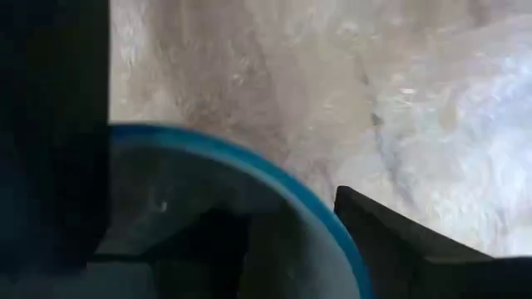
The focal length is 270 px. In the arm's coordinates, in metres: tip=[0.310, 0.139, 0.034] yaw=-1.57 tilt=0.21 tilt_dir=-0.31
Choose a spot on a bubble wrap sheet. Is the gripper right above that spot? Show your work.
Bubble wrap sheet: pixel (370, 90)
Going straight down, the gripper lands at: (281, 173)
Offset right in the image ≈ 0.048 m
Offset up in the image ≈ 0.046 m
Image right, in the arm's axes = (cos(yaw), sin(yaw)) = (cos(-1.57), sin(-1.57)) = (0.001, -1.000)
Image up, in the arm's axes = (-sin(yaw), cos(yaw)) = (1.000, 0.001)
Move = offset right * image right + offset up * image up = 0.048 * (0.001, -1.000) + 0.046 * (1.000, 0.001) = (0.046, -0.048) m
New position = tip + move = (0.310, 0.139) + (0.046, -0.048) = (0.356, 0.091) m
Length of the move = sqrt(0.046^2 + (-0.048)^2) = 0.066 m
Lined up (within 0.02 m)? 0.066 >= 0.02, so no
